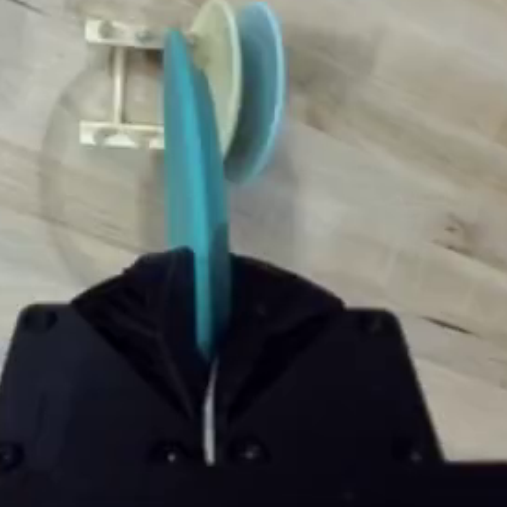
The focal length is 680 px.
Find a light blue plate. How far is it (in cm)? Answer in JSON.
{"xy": [260, 37], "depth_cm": 39.2}
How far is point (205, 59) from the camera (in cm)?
41.6
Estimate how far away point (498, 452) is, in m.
0.58
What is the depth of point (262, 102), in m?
0.39
